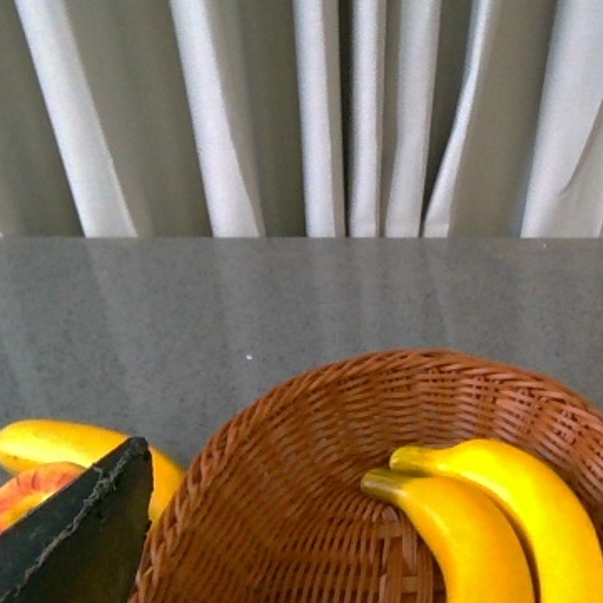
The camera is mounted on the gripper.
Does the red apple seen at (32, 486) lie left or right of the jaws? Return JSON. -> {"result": "left"}
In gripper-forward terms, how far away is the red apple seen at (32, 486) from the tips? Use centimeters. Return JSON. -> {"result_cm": 17.7}
